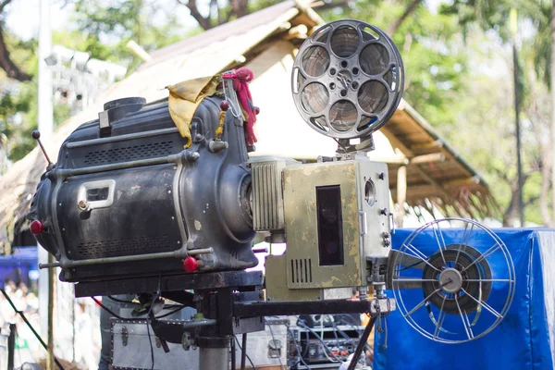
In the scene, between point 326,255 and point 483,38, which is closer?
point 326,255

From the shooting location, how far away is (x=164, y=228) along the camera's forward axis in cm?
576

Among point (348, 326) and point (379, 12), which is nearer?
point (348, 326)

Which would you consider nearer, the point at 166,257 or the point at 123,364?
the point at 166,257

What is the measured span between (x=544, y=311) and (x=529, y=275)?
329 mm

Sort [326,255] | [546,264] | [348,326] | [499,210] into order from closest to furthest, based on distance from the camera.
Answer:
1. [326,255]
2. [546,264]
3. [348,326]
4. [499,210]

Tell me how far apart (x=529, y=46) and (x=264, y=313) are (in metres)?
24.8

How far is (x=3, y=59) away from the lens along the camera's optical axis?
1022 inches

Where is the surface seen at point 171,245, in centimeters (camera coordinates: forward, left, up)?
(577, 70, -40)

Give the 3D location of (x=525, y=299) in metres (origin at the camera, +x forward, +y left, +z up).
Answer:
(7.38, -2.09, -0.96)

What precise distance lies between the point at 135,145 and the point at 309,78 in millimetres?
1294

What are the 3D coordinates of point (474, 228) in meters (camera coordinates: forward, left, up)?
(7.73, -1.74, -0.38)

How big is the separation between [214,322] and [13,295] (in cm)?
1188

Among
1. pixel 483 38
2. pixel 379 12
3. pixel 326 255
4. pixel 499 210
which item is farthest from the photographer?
pixel 483 38

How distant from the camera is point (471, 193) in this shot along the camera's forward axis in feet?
54.9

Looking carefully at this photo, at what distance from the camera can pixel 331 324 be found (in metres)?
9.24

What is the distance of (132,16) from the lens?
2742 centimetres

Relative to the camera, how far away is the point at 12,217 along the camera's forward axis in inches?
424

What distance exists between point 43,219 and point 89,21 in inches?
867

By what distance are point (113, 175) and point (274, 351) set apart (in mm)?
2780

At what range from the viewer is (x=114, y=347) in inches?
320

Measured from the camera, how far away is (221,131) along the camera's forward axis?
5941 millimetres

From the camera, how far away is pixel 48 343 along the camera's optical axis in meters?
8.88
